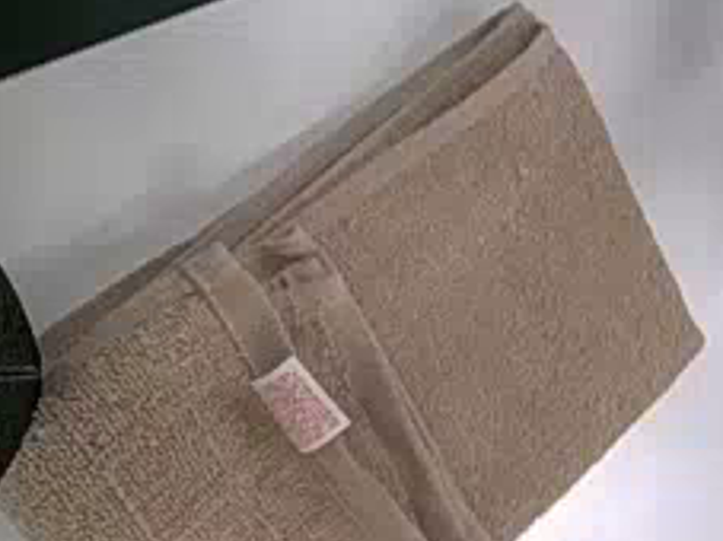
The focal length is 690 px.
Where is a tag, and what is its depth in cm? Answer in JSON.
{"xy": [304, 408], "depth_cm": 21.8}
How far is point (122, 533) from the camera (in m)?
0.210
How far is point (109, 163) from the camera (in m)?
0.227
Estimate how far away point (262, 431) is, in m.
0.222
